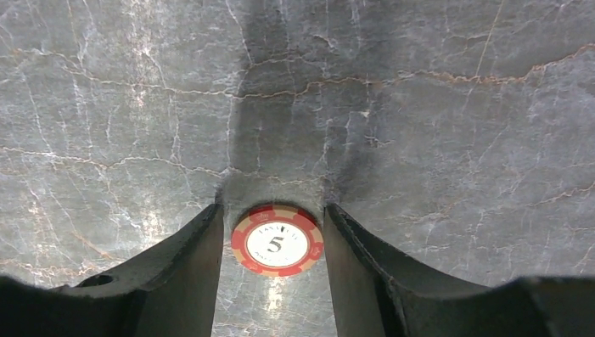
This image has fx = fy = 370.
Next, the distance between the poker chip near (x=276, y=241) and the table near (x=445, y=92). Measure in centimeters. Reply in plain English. Straight-line distance, the poker chip near (x=276, y=241) to the table near (x=445, y=92): 8.6 centimeters.
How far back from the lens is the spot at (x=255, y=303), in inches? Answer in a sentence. From the viewpoint of this photo, the spot at (x=255, y=303) is 7.2 inches away.
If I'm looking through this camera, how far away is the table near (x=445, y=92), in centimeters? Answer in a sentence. The table near (x=445, y=92) is at a depth of 12.7 centimeters.
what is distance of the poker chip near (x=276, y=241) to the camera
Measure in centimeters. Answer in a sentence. The poker chip near (x=276, y=241) is at a depth of 15.4 centimeters.
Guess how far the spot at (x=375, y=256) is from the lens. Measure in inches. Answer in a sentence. In this image, the depth of the spot at (x=375, y=256) is roughly 3.6 inches.
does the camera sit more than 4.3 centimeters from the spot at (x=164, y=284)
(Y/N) Y
